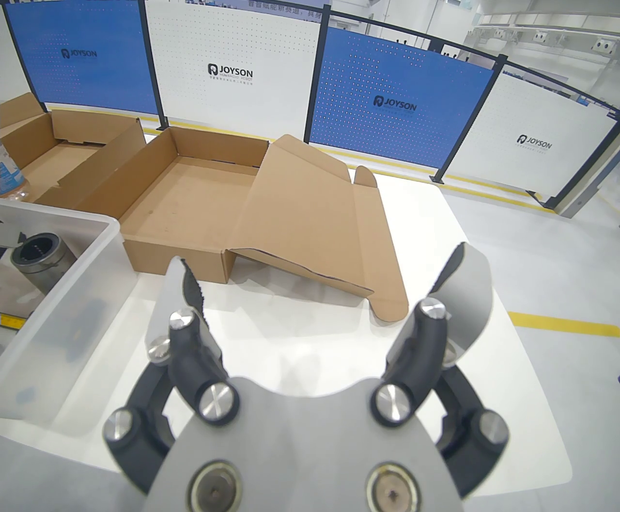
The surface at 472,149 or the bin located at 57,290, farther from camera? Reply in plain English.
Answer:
My answer is the surface at 472,149.
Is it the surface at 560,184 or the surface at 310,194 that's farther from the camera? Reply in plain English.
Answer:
the surface at 560,184
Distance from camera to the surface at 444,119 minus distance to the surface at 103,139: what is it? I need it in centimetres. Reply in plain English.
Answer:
157 centimeters.
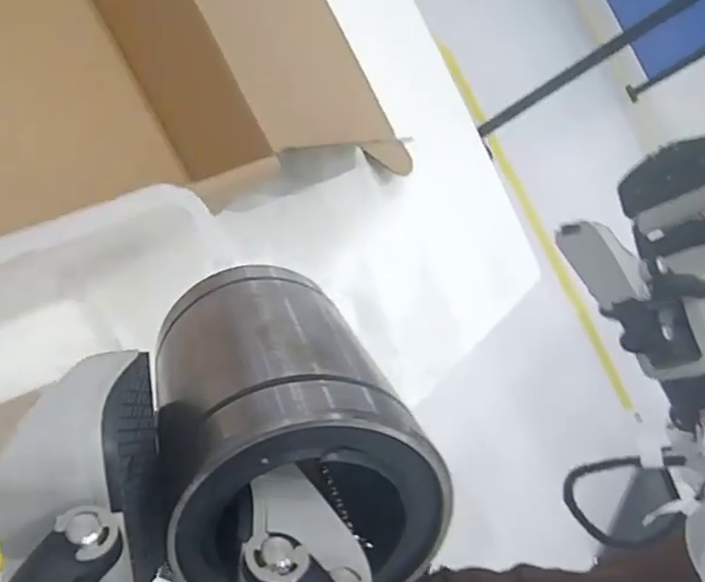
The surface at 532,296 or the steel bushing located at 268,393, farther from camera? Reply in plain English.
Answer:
My answer is the surface at 532,296.
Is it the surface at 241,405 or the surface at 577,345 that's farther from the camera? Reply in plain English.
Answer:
the surface at 577,345
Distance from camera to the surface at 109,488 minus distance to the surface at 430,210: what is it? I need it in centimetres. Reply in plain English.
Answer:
-53 centimeters.
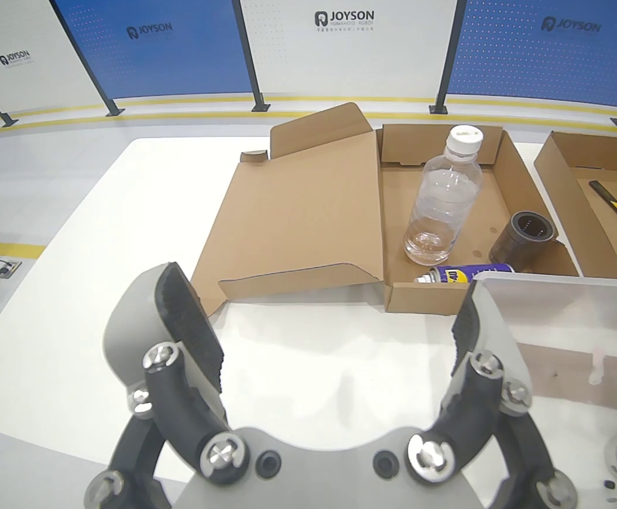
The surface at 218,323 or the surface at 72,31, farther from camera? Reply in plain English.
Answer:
My answer is the surface at 72,31.
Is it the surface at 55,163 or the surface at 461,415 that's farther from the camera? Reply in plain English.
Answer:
the surface at 55,163
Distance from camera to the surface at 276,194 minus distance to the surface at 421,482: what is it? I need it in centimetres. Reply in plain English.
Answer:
42 centimeters.
